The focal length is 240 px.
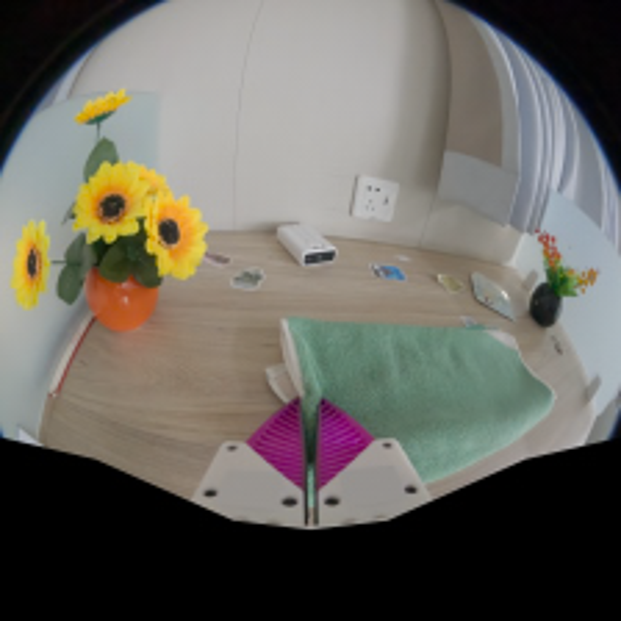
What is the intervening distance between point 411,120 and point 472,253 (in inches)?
15.32

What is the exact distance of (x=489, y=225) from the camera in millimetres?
483

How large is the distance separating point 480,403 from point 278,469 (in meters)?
0.231

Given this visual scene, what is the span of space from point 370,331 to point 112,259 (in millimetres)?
275

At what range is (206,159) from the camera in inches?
14.10

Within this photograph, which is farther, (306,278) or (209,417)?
(306,278)

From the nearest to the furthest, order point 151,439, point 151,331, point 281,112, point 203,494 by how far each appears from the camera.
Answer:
point 203,494, point 151,439, point 151,331, point 281,112

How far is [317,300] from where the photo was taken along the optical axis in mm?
326

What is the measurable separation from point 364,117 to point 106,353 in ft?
1.773

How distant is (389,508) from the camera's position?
54 millimetres

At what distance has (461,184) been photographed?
32.7 centimetres

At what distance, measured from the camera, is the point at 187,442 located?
0.162m

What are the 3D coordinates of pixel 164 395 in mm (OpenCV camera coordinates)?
(-140, 82, 191)

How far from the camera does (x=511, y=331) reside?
33.0cm

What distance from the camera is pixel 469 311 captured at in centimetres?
35.4

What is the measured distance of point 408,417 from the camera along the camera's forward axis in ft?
0.611

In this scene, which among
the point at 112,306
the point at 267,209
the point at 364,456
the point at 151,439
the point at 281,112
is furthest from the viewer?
the point at 267,209

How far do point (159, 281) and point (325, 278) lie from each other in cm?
23.7

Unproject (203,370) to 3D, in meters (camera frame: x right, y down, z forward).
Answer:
(-0.107, 0.060, 0.221)

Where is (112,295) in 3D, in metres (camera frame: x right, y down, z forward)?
(-0.200, -0.015, 0.182)

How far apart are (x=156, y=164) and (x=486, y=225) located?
30.95 inches

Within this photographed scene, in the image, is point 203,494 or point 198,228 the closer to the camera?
point 203,494

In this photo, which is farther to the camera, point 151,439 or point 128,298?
point 128,298
